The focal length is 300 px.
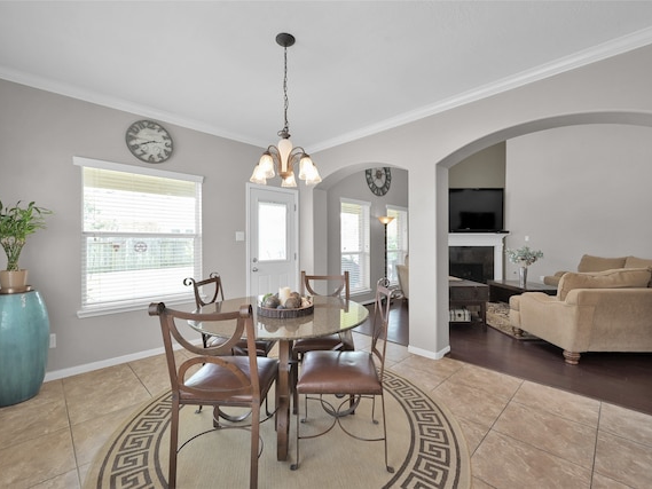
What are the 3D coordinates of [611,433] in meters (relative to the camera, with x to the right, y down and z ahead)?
(1.81, 1.20, 1.91)

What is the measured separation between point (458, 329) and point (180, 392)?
148 inches

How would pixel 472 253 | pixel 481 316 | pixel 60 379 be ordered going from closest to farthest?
pixel 60 379 → pixel 481 316 → pixel 472 253

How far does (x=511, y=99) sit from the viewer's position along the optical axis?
262 cm

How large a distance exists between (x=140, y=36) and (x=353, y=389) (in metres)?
2.65

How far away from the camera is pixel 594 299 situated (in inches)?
115

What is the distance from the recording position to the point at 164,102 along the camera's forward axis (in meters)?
2.95

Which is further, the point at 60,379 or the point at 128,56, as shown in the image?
the point at 60,379

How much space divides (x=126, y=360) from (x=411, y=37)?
3.81m

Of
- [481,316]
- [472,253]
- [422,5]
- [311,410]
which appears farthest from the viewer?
[472,253]

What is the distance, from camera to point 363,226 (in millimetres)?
5820

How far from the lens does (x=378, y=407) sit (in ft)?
7.31

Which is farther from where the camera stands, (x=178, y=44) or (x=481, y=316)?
(x=481, y=316)

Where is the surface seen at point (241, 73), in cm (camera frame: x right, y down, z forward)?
(-70, -142, 247)

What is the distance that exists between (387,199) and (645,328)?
4238 millimetres

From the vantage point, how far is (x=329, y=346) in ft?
7.30

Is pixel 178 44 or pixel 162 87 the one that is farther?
pixel 162 87

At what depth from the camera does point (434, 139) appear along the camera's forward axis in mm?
3093

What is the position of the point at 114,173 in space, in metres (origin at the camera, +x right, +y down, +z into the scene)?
(-2.10, -0.70, 2.94)

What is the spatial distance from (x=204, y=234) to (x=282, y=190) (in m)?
1.29

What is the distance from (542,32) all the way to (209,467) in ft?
11.2

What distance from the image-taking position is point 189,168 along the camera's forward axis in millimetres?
3428

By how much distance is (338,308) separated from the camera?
7.03 ft
